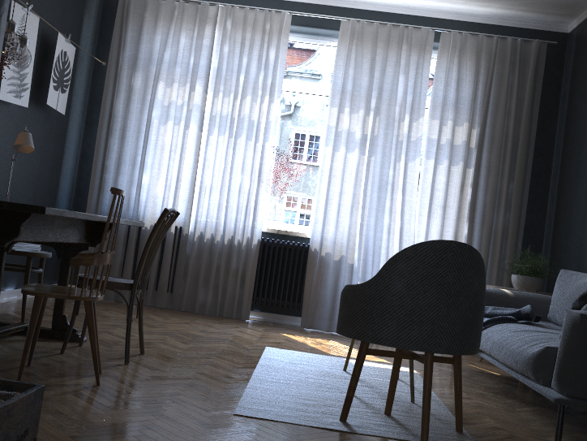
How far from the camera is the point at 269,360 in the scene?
4.35 metres

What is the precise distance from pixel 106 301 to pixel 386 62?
3248mm

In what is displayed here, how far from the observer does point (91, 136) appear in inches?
261

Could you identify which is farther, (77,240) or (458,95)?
(458,95)

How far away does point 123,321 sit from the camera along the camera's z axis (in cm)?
520

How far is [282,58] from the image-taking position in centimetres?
644

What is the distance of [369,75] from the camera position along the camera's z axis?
6.40 metres

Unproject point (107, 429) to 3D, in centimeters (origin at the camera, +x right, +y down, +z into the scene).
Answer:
(-64, 71, 245)

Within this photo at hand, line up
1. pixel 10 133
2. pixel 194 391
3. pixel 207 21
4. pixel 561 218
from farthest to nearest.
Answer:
pixel 207 21 > pixel 561 218 > pixel 10 133 > pixel 194 391

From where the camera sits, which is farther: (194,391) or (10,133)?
(10,133)

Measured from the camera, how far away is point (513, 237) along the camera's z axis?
6.27 metres

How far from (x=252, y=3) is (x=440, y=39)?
1.75 metres

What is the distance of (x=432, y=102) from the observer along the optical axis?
639 centimetres

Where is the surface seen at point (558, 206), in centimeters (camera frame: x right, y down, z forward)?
(227, -12, 623)

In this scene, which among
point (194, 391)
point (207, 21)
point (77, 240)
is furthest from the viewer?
point (207, 21)

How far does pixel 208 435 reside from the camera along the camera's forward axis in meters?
2.55

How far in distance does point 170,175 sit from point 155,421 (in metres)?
4.02

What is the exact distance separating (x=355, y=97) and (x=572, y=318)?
3.63 metres

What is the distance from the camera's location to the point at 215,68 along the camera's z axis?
6.45 meters

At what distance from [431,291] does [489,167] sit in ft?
12.2

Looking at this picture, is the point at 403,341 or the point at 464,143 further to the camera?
the point at 464,143

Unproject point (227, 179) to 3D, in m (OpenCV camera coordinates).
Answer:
(-0.59, -0.36, 6.37)

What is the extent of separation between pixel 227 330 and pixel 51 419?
3.02 meters
